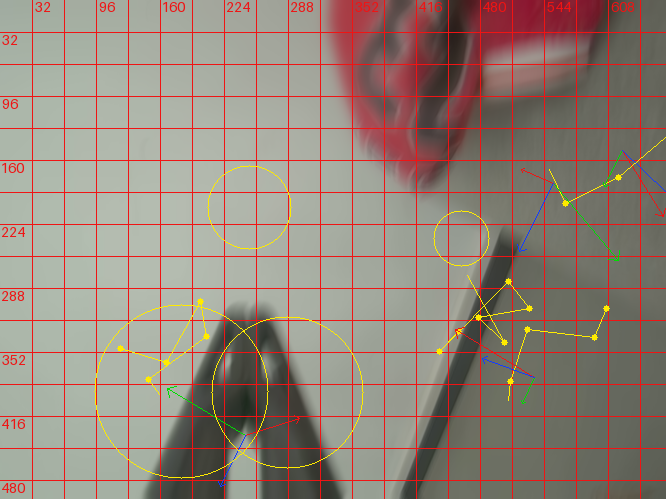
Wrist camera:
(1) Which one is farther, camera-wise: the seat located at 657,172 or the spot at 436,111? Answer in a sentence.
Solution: In terms of distance to the camera, between the seat located at 657,172 and the spot at 436,111 the larger belongs to the spot at 436,111.
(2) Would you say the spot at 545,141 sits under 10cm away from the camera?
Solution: no
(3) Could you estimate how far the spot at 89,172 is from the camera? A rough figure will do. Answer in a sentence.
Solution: The distance between the camera and the spot at 89,172 comes out to 52cm.
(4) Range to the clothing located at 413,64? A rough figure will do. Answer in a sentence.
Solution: The clothing located at 413,64 lies at roughly 20cm from the camera.
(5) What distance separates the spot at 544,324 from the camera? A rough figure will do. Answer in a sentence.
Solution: Relative to the camera, the spot at 544,324 sits at a depth of 67cm.
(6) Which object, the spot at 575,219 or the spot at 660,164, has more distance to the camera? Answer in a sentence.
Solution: Between the spot at 660,164 and the spot at 575,219, the one that lies farther from the camera is the spot at 575,219.
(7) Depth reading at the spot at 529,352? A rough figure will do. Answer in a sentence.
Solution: The spot at 529,352 has a depth from the camera of 69cm.
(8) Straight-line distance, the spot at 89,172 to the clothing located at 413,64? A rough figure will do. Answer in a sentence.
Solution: The clothing located at 413,64 lies at a distance from the spot at 89,172 of about 49cm.
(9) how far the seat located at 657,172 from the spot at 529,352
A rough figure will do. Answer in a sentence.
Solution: The distance separating the seat located at 657,172 and the spot at 529,352 is roughly 58cm.
